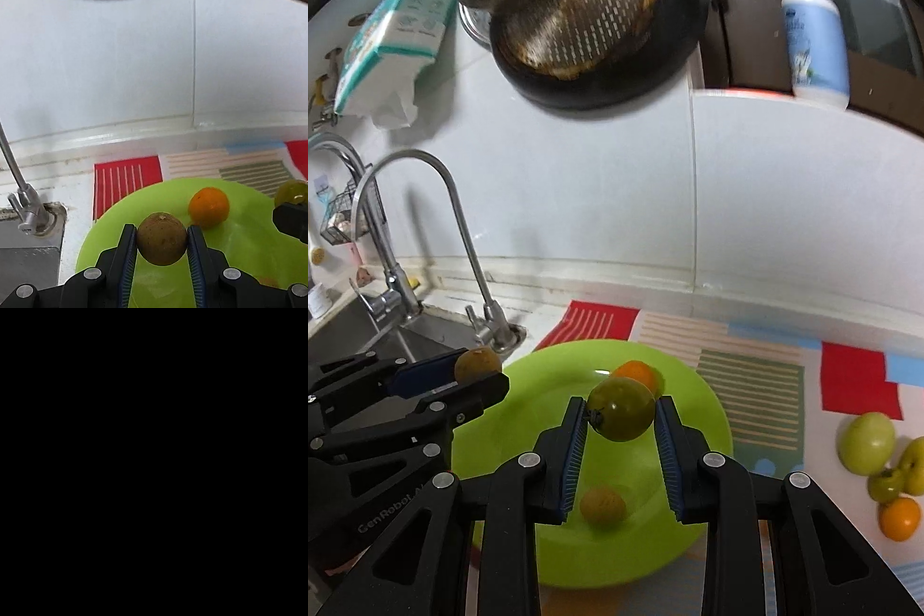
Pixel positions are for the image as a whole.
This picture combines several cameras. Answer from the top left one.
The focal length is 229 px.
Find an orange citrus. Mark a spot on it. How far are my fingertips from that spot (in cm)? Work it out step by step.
Where the fingertips would meet: at (161, 232), depth ≈ 13.1 cm
Orange citrus: at (209, 208), depth ≈ 20.8 cm
Forward = object depth - fingertip depth = 20.8 - 13.1 = 7.7 cm
Right of the fingertips ≈ 4.5 cm
Down from the fingertips ≈ -0.2 cm
Straight-line distance = √(forward² + right² + down²) = √(7.7² + 4.5² + (-0.2)²) = 8.9 cm
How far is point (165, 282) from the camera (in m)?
0.181
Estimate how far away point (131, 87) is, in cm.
27.2
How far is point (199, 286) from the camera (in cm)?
7.8
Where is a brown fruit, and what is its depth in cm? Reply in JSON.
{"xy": [161, 238], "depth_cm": 10.6}
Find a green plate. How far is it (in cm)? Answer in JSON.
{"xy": [294, 277], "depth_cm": 16.3}
